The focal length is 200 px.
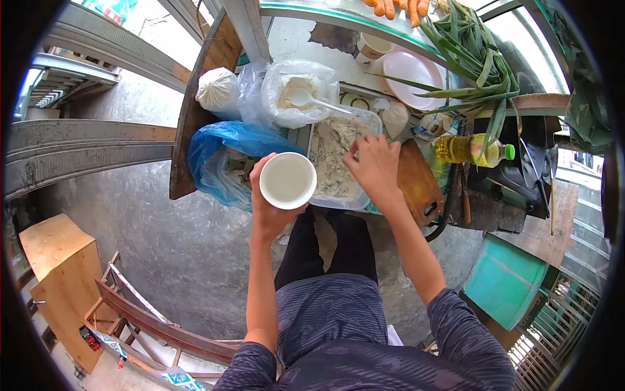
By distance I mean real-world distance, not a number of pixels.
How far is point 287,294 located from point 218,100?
1.562 ft

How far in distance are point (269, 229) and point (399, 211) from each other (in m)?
0.201

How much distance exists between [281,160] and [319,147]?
0.168 metres

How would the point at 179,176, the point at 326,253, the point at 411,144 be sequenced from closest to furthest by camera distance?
the point at 179,176
the point at 411,144
the point at 326,253

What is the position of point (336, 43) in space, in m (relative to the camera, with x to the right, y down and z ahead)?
(0.056, -0.347, 0.368)

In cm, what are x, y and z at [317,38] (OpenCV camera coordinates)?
(0.9, -35.2, 35.9)

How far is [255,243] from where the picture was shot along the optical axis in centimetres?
30.6

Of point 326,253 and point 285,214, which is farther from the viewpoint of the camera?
point 326,253

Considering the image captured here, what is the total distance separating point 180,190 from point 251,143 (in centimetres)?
15.2

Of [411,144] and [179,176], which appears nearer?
[179,176]

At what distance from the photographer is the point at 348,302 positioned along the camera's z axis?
0.445 metres

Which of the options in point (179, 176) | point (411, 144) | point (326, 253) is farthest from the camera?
point (326, 253)

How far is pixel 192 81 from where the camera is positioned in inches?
9.49

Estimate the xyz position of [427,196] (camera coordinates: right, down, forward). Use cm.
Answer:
(32.0, 1.2, 49.7)

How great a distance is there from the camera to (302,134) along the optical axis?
0.430 meters

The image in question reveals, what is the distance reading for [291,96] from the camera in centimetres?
35.3

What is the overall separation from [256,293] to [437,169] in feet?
1.844

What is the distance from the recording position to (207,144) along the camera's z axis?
277 mm

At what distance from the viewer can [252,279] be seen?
1.027 ft

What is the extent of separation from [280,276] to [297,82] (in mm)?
526

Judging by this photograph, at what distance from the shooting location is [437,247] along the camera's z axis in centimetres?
166.2

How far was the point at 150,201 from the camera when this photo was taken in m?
1.204

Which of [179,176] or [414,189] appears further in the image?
[414,189]
